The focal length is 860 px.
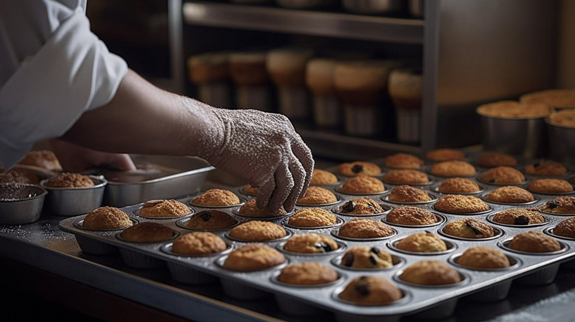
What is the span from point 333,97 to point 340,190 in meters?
0.91

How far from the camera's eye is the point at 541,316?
62.6 inches

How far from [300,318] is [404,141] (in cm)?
152

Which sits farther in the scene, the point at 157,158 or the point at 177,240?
the point at 157,158

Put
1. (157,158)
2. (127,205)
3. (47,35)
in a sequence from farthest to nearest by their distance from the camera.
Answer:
(157,158)
(127,205)
(47,35)

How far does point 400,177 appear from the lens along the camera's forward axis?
247cm

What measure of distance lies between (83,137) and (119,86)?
0.13 meters

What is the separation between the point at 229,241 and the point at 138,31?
232 cm

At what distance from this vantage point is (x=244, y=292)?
1.66 metres

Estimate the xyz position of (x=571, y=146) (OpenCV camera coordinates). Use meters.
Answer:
(0.87, -0.04, 2.63)

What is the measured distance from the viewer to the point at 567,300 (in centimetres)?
167

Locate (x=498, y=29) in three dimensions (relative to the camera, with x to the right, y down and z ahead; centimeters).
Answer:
(72, -45, 293)

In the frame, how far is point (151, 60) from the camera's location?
3.99 m

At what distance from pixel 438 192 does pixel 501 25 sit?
33.9 inches

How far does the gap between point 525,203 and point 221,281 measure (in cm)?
90

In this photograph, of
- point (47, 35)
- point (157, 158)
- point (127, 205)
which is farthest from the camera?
point (157, 158)

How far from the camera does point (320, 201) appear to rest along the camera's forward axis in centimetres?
223

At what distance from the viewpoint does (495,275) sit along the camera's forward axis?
1.62m

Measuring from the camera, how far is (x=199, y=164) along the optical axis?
2648 millimetres

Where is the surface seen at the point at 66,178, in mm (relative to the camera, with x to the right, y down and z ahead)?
(-595, 48, 2312)

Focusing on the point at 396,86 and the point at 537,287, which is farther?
the point at 396,86

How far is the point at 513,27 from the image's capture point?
9.81 ft
